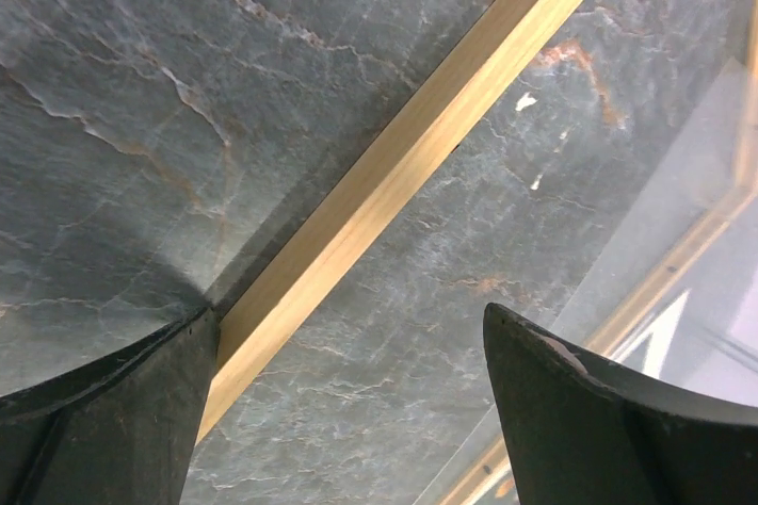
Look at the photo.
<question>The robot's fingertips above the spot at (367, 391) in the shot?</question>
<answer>Yes.</answer>
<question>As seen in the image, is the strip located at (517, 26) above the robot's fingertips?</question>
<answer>Yes.</answer>
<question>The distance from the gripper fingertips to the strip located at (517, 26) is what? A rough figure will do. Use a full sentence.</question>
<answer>The strip located at (517, 26) lies roughly 106 mm from the fingertips.</answer>
